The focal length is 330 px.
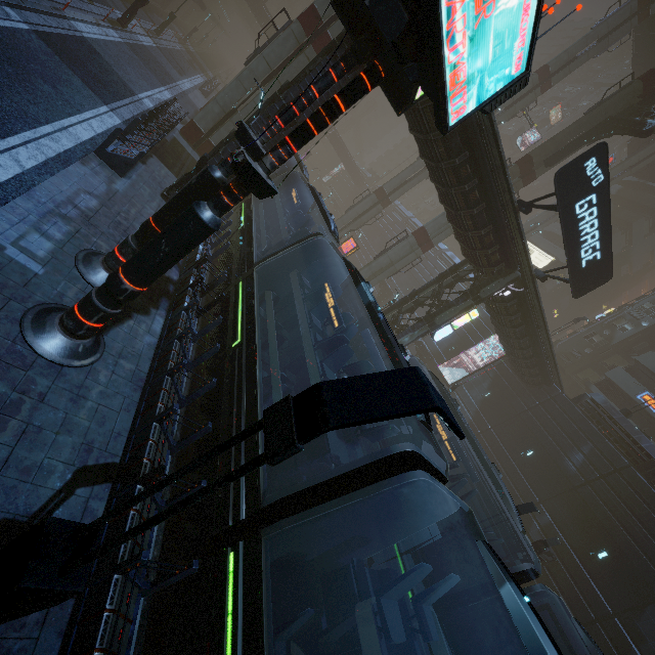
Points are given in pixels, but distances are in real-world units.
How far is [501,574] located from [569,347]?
139 ft

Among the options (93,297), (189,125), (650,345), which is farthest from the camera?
(650,345)

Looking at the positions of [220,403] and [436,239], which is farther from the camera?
[436,239]

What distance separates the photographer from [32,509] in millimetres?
4602

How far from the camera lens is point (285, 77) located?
19094 mm

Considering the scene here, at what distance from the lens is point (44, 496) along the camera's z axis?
4.79m

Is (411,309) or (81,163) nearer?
(81,163)

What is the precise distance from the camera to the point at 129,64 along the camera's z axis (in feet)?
62.7

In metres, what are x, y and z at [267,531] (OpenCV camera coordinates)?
(-0.92, 3.13, 5.02)

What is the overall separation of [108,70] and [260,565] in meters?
21.9

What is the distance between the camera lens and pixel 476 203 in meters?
15.3

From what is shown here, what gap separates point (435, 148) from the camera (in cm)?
1398

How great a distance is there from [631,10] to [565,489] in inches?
1618

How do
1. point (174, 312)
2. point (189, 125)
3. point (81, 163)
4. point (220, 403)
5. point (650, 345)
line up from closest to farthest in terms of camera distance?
point (220, 403), point (174, 312), point (81, 163), point (189, 125), point (650, 345)

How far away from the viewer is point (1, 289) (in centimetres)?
591

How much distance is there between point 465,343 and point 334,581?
3001 cm

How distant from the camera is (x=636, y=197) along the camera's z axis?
44.8m

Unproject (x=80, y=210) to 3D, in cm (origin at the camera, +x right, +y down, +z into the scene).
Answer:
(-664, -315, 880)

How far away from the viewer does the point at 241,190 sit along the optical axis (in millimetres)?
5254

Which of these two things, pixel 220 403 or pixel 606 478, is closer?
pixel 220 403

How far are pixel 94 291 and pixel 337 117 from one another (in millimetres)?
5172

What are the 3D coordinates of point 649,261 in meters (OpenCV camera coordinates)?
(47.73, -9.79, 48.56)

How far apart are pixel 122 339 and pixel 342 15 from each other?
837cm
